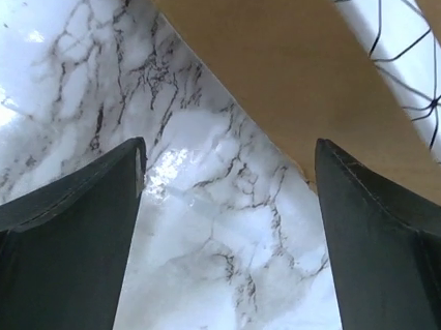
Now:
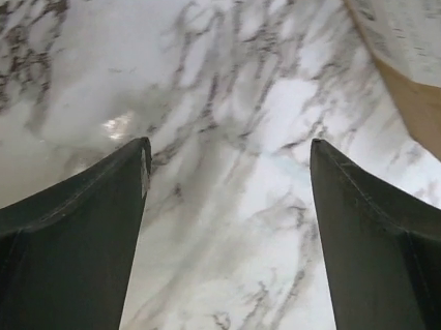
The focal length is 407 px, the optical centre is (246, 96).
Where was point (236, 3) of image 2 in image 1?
[116, 32]
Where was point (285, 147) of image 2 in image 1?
[197, 185]
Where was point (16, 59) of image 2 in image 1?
out of view
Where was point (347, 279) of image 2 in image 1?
on the gripper
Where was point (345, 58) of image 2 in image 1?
hidden
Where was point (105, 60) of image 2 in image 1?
out of view
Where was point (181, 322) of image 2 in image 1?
out of view
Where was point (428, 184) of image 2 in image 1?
hidden
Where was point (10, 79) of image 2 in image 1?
out of view
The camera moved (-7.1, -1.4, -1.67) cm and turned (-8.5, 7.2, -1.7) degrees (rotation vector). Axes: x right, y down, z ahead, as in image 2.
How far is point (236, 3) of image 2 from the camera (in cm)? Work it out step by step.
Same point in image 1: (116, 32)
Lens distortion: small
Without the rotation = (116, 32) rotated by (8.5, -7.2, 1.7) degrees = (54, -42)
Shift in x = 54 − 236 = -182 px
Pixels from centre = 54 − 246 = -192 px
Depth = (focal length × move right − pixels from centre × move ahead) / shift = (407 × (-7.1) − (-192) × (-1.67)) / (-182) = (-2889.7 − 320.64) / (-182) = -3210.34 / (-182) = 17.6 cm
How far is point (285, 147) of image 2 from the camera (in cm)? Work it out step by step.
Same point in image 1: (197, 185)
Lens distortion: small
Without the rotation = (197, 185) rotated by (8.5, -7.2, 1.7) degrees = (144, 122)
Shift in x = 144 − 285 = -141 px
Pixels from centre = 144 − 246 = -102 px
Depth = (focal length × move right − pixels from centre × move ahead) / shift = (407 × (-7.1) − (-102) × (-1.67)) / (-141) = (-2889.7 − 170.34) / (-141) = -3060.04 / (-141) = 21.7 cm
